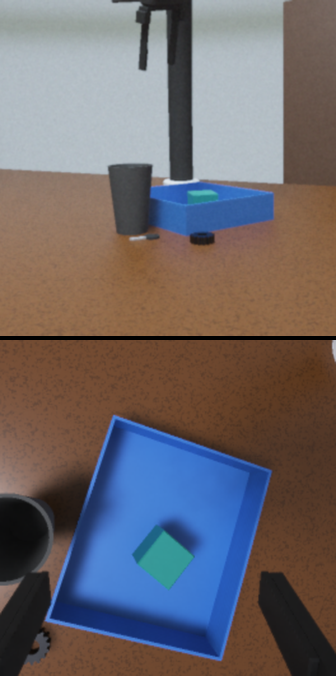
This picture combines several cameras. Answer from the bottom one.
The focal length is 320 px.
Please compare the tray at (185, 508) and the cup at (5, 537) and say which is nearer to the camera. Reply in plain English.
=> Pretty sure it's the cup.
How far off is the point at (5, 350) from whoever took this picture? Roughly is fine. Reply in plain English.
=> About 31 cm.
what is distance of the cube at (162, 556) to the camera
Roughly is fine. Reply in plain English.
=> Close to 33 cm.
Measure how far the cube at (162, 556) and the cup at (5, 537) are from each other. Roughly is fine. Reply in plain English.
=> That's roughly 15 cm.
